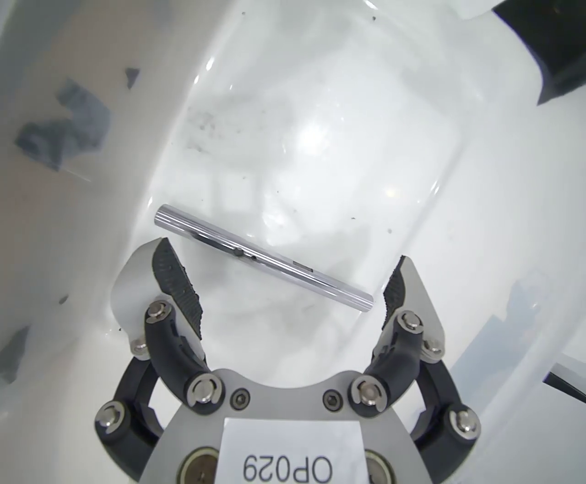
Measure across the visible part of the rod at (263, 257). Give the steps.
Real size ≈ 16.8 cm
Opposite edges: (156, 212), (373, 305)
Size in pixels = √((373 - 156)² + (305 - 212)²) = 236 px
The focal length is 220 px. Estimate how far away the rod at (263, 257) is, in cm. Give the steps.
Depth = focal length × real size / size in pixels = 220 × 16.8 / 236 = 15.7 cm
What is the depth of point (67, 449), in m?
0.158
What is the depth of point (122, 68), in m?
0.076
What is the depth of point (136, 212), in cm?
12.8
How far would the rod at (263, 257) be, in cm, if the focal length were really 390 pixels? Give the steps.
Depth = focal length × real size / size in pixels = 390 × 16.8 / 236 = 27.8 cm
